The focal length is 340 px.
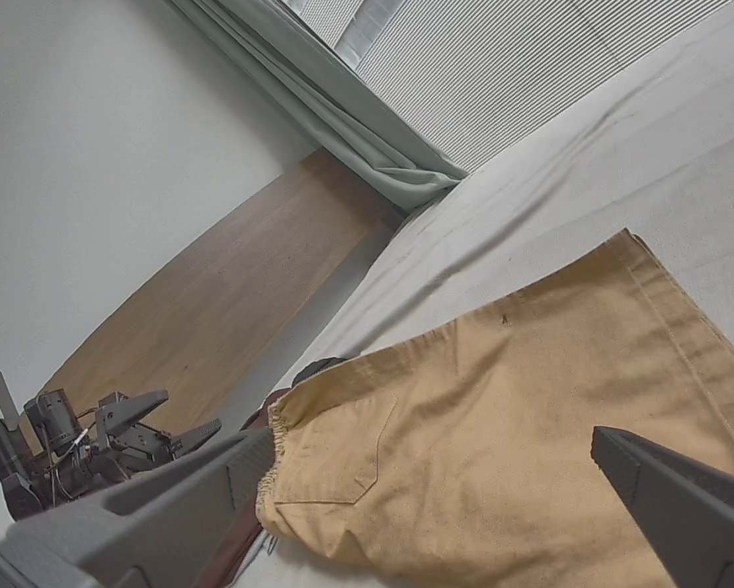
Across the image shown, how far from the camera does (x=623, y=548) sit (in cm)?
9.6

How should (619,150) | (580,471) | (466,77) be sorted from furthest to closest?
1. (466,77)
2. (619,150)
3. (580,471)

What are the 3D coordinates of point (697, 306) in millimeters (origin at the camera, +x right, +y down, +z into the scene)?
(197, 12, 149)

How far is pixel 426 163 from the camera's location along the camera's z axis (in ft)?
3.88

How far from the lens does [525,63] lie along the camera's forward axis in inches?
32.11

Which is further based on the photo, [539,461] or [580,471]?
[539,461]

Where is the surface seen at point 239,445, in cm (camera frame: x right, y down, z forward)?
(-3.4, 4.0, 8.7)

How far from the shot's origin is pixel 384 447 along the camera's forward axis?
0.29 m

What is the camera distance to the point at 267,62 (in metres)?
1.13

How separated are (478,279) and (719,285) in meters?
0.32

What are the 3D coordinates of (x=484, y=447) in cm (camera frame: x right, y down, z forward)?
(7.5, 10.4, 21.2)

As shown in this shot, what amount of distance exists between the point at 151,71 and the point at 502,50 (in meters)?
1.32

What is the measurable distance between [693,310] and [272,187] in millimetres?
1263

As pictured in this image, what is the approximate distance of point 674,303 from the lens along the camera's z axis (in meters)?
0.16

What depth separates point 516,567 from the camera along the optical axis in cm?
13.0

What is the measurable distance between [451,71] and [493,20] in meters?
0.21

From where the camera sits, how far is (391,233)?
1402mm

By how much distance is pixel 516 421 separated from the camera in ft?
0.69

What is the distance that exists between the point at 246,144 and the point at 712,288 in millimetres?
1398

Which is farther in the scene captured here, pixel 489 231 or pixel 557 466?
pixel 489 231

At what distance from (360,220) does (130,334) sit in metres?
0.87

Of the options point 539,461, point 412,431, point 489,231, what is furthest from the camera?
point 489,231

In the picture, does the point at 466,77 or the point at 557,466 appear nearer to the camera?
the point at 557,466
